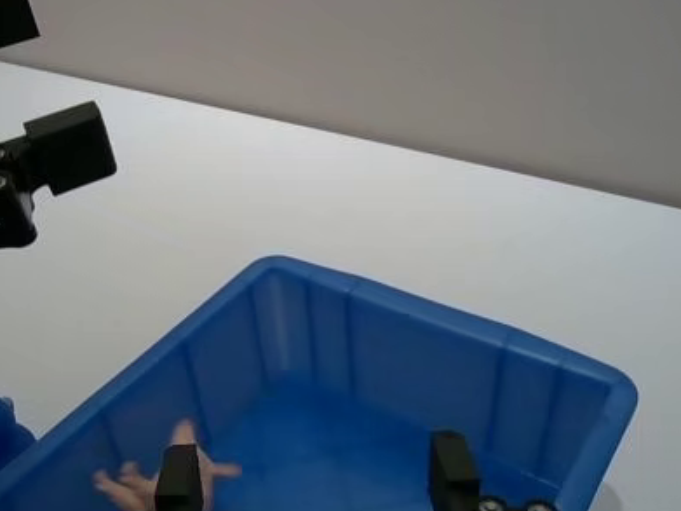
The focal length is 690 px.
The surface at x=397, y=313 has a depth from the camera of 30.1 cm.
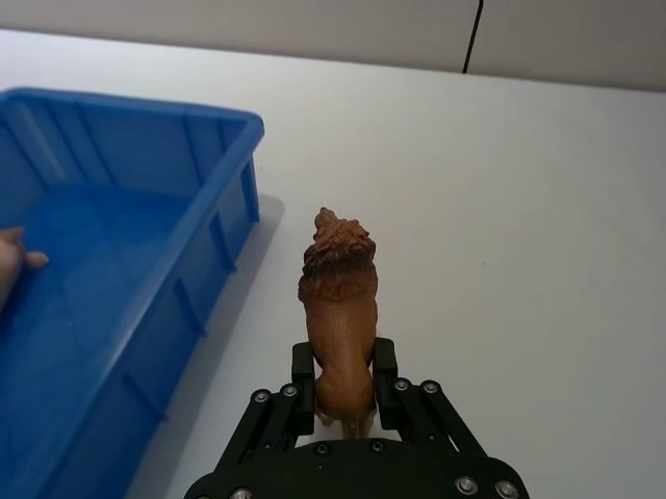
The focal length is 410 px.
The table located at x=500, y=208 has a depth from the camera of 30.3 cm.
